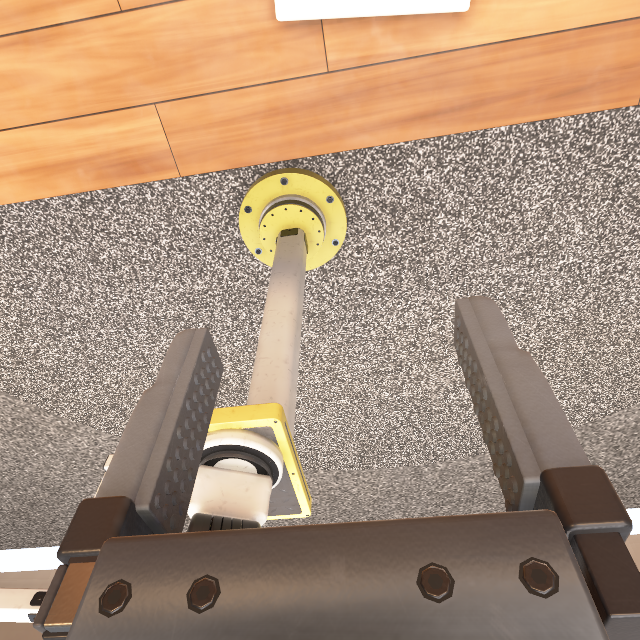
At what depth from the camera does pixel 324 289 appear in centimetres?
170.6

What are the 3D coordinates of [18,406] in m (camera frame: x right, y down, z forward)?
(-1.443, 0.414, 2.148)

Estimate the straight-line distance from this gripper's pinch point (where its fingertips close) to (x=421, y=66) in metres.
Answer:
0.546

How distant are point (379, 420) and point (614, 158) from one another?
1407 mm

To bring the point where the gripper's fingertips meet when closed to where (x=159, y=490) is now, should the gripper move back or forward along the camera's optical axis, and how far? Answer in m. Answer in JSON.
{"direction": "back", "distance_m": 0.039}

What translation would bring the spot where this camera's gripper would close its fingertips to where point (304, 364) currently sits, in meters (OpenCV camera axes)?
(-0.071, 0.189, 1.820)

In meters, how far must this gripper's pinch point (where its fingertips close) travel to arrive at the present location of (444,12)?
0.536

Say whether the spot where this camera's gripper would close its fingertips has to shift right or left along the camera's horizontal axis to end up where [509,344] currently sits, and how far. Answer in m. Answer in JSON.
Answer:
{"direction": "right", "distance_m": 0.041}

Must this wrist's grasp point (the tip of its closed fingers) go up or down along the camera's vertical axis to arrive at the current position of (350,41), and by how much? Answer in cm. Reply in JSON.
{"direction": "up", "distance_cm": 34.0}

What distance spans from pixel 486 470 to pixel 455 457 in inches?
8.63

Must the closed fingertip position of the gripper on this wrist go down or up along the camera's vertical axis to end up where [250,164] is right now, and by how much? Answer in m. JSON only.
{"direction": "up", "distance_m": 0.224}

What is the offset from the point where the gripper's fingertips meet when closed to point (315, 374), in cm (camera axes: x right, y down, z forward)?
(-2.3, 23.7, 185.7)

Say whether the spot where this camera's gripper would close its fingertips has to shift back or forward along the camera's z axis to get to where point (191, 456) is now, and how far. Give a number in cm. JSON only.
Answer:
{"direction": "back", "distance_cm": 2.3}

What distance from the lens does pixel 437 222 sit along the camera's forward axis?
152.9 centimetres

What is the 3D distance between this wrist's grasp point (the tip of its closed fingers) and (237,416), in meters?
0.522

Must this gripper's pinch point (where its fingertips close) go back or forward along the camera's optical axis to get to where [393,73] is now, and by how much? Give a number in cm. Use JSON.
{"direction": "forward", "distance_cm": 43.1}

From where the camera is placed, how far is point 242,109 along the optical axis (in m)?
0.590

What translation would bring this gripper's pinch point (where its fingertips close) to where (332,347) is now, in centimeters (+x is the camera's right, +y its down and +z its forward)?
(4.9, 11.1, 175.7)

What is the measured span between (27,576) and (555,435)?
4229 millimetres

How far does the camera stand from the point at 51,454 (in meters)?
2.383
